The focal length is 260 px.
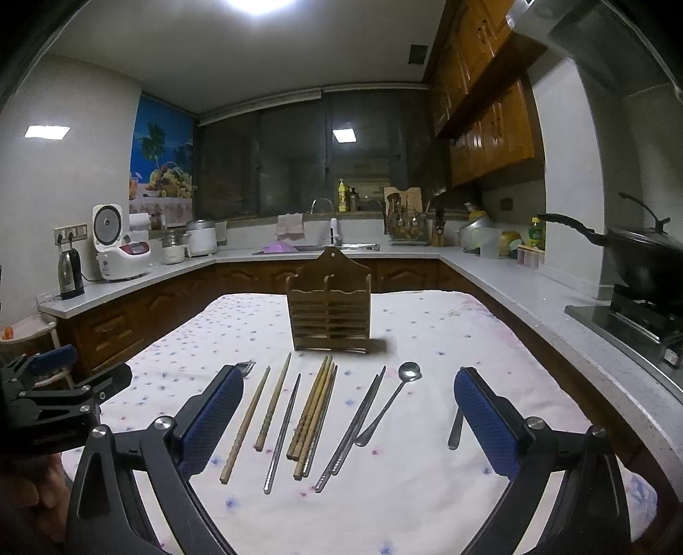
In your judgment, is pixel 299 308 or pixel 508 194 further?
pixel 508 194

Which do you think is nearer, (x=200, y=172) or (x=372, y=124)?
(x=372, y=124)

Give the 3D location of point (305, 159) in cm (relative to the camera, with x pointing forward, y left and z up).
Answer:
(206.8, 36.2, 116.1)

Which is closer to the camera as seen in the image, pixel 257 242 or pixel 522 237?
pixel 522 237

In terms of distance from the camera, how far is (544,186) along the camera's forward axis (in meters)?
1.011

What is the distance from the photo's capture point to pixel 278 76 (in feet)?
5.167

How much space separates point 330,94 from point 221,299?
2.130 meters

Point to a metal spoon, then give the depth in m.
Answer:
(391,399), 0.332 m

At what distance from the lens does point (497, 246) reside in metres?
1.187

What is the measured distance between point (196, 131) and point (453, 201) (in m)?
2.594

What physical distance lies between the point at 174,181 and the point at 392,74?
213.0cm

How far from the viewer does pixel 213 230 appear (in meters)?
1.835

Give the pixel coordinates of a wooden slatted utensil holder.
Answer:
(329,310)

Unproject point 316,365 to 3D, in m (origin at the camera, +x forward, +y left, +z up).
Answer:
(0.430, 0.050, -0.122)

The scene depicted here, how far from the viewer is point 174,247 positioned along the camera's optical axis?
145.9 cm

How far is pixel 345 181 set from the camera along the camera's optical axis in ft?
6.768

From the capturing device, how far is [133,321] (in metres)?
0.921

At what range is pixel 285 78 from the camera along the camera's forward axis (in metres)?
1.622

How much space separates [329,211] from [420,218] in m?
0.749
